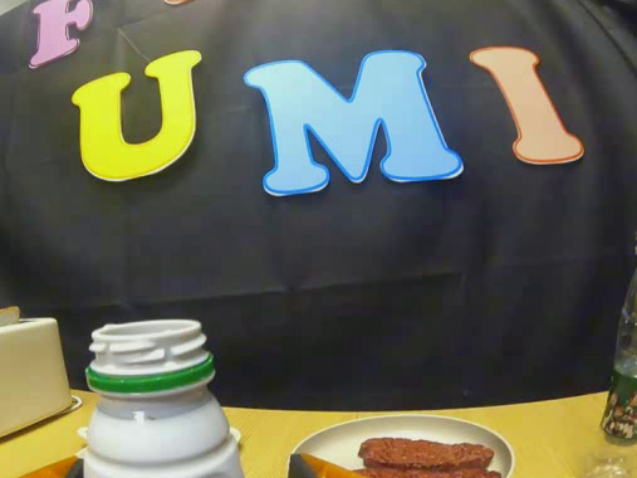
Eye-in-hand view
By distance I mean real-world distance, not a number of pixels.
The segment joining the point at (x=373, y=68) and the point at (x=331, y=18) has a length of 188 millimeters.
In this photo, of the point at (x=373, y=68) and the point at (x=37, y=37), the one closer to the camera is the point at (x=373, y=68).
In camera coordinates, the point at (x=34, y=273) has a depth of 843 millimeters.
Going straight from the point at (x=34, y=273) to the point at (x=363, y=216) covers 795 millimeters.
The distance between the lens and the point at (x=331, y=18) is 816 millimeters.
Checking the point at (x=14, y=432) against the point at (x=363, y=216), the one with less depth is the point at (x=14, y=432).
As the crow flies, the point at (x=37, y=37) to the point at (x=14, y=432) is 1340 millimeters.
